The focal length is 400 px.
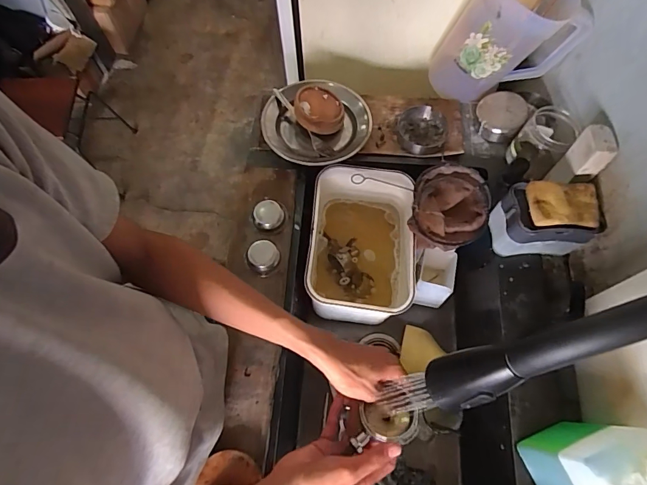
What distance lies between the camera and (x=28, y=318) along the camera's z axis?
267mm

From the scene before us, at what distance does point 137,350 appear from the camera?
0.383 metres

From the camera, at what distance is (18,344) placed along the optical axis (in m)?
0.259

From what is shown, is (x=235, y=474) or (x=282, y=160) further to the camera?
(x=282, y=160)

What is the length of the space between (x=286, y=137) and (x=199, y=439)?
57.3cm

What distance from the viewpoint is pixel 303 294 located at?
791mm

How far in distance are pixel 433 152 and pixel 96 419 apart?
68.3 centimetres

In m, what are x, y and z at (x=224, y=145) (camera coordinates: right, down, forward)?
(-0.522, -0.512, 2.099)

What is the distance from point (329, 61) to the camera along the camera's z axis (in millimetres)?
979

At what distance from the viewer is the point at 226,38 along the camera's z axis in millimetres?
2305

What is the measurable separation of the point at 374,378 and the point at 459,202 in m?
0.411

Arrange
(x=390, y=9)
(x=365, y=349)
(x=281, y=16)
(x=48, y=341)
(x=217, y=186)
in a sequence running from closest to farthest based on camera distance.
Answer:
(x=48, y=341) < (x=365, y=349) < (x=390, y=9) < (x=281, y=16) < (x=217, y=186)

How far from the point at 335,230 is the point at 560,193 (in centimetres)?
45.7

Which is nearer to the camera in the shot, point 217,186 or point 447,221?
point 447,221

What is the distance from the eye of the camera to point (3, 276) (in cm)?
25.4

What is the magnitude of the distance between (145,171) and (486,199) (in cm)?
177.3

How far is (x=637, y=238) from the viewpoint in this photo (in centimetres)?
54.6

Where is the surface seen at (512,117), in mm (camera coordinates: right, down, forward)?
(368, -243, 774)

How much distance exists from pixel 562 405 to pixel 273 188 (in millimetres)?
596

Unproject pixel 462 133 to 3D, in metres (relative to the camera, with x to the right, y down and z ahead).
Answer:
(0.284, -0.223, 0.812)

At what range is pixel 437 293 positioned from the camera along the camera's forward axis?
0.768 m

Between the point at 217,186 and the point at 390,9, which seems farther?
the point at 217,186

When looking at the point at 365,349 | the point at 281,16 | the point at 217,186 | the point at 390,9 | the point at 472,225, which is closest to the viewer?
the point at 365,349
